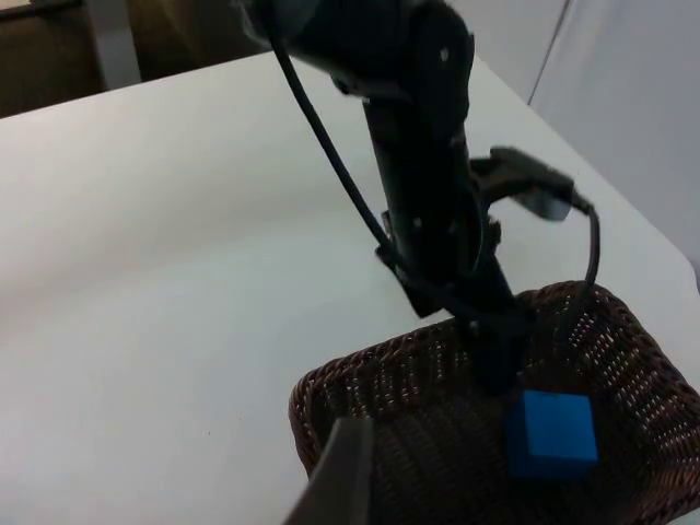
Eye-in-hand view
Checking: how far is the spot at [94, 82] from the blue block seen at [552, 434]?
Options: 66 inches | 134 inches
66 inches

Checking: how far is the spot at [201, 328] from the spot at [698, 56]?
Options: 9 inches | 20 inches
20 inches

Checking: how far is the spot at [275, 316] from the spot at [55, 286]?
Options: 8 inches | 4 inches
8 inches

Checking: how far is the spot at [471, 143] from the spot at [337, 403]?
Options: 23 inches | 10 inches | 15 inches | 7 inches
15 inches

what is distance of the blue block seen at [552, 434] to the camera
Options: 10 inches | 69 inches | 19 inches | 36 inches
19 inches

